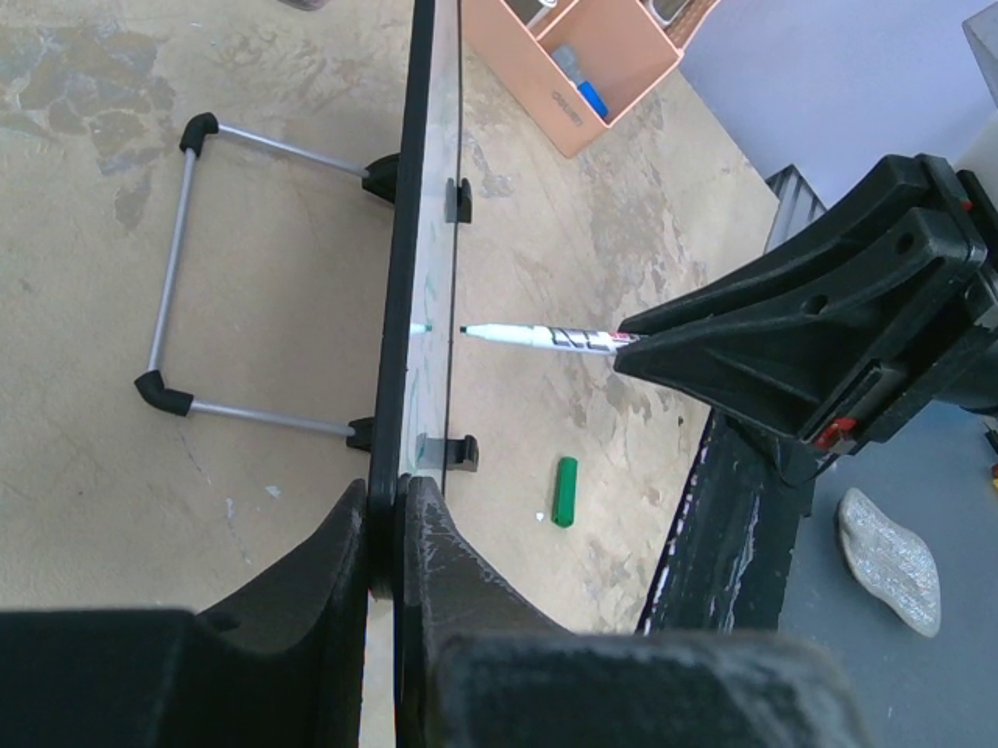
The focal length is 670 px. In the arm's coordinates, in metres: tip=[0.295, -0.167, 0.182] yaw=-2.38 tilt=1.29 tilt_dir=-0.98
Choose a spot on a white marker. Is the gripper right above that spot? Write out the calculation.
White marker: pixel (557, 338)
Spot straight below the gripper: (203, 578)
Offset right in the image ~ 0.112 m
Offset up in the image ~ 0.097 m
Image right, in the arm's axes = (cos(yaw), sin(yaw)) = (cos(-2.38), sin(-2.38)) = (-0.724, -0.690)
Image up, in the arm's axes = (-sin(yaw), cos(yaw)) = (0.690, -0.724)
Move = offset right * image right + offset up * image up = 0.112 * (-0.724, -0.690) + 0.097 * (0.690, -0.724) = (-0.014, -0.148) m
Goal = tip + move = (0.295, -0.167) + (-0.014, -0.148) = (0.281, -0.315) m
Length of the move = sqrt((-0.014)**2 + (-0.148)**2) = 0.149 m
Lined up (within 0.02 m)? 0.149 >= 0.02, so no
